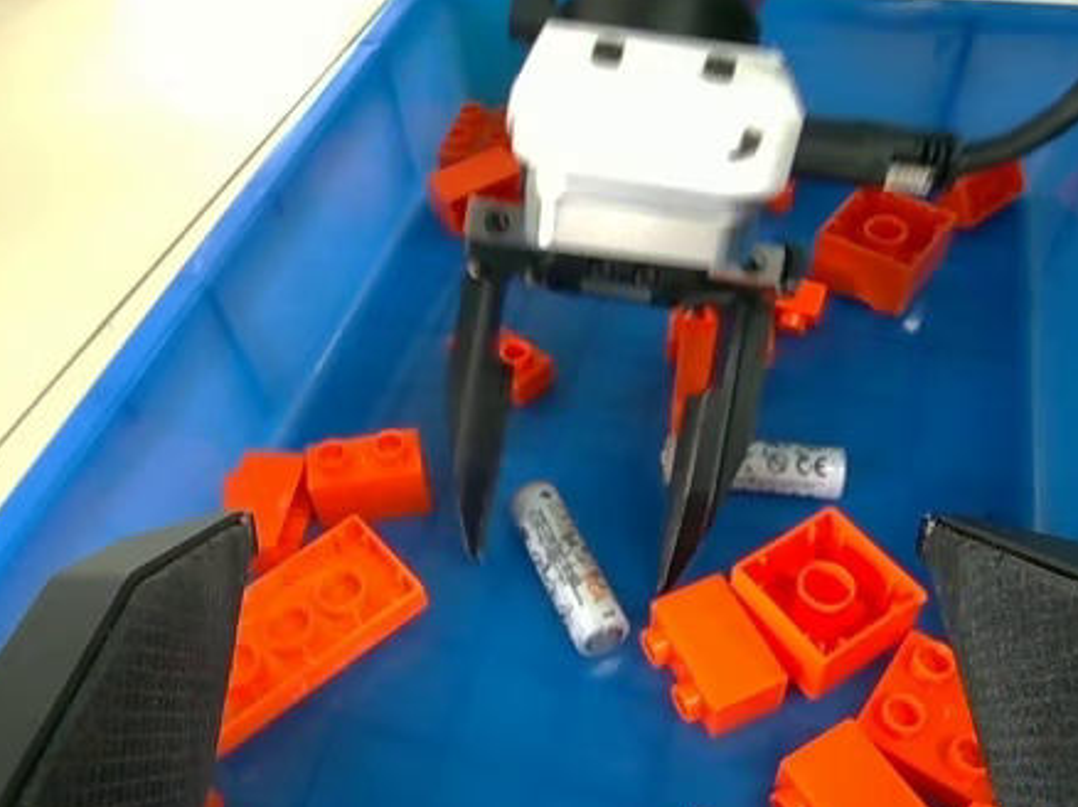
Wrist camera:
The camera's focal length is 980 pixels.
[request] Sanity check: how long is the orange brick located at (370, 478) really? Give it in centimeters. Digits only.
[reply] 3.0
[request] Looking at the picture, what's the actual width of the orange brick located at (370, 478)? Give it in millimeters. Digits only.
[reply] 21
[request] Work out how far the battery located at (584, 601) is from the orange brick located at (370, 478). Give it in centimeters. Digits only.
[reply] 6.4
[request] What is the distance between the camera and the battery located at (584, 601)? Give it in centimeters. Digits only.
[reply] 22.6
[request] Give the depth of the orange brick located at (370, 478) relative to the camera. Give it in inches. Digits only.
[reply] 9.8
